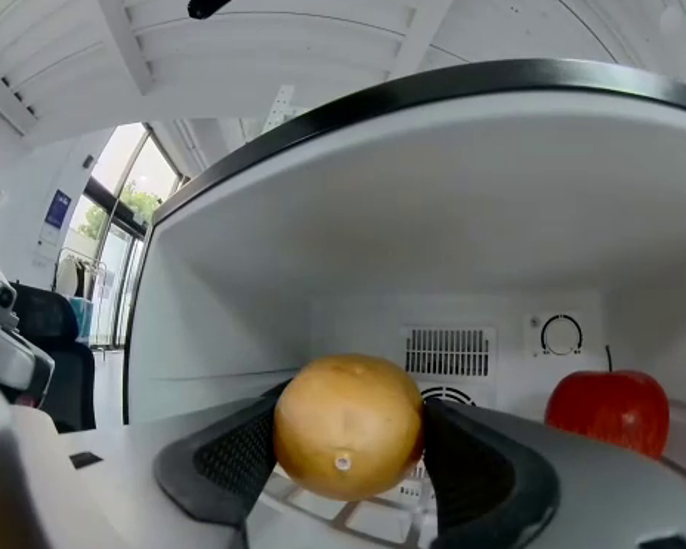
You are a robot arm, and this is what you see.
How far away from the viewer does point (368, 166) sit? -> 2.9in
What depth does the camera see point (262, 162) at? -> 3.5in
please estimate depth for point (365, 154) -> 2.8in
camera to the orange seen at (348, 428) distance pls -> 2.5in
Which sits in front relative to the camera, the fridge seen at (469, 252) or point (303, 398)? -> point (303, 398)
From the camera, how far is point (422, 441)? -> 2.8in
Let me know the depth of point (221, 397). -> 6.7in
